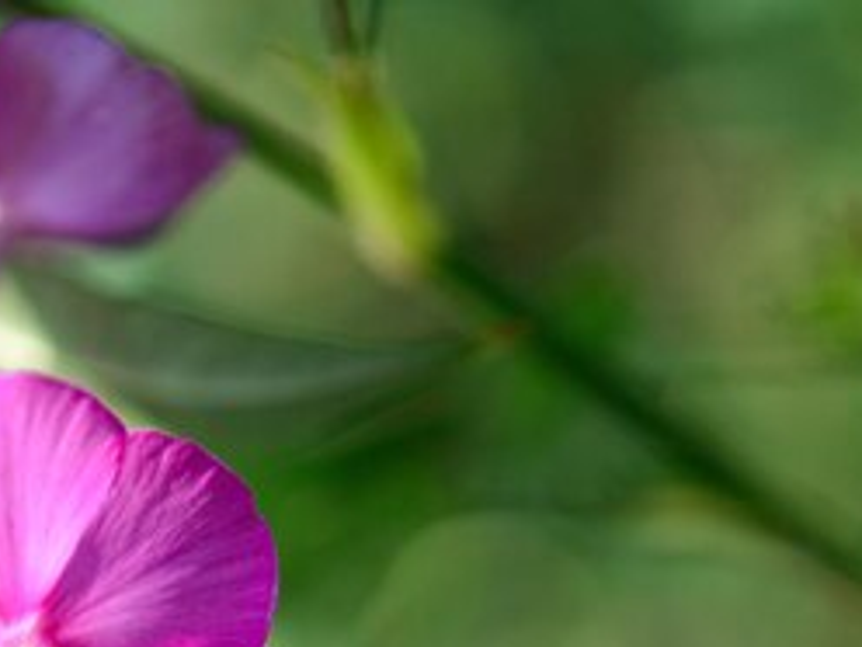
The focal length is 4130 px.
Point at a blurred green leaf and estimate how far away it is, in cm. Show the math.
Position in the image: (231, 360)
Endpoints: (43, 325), (446, 377)
Size in pixels = sqrt((446 - 43)^2 + (377 - 325)^2) = 406 px
Actual size: about 2.4 cm
Distance from the camera = focal length * actual size / size in pixels = 4130 * 2.4 / 406 = 24.4 cm
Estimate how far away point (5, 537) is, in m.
0.202
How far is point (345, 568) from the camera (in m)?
0.292
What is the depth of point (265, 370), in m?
0.246
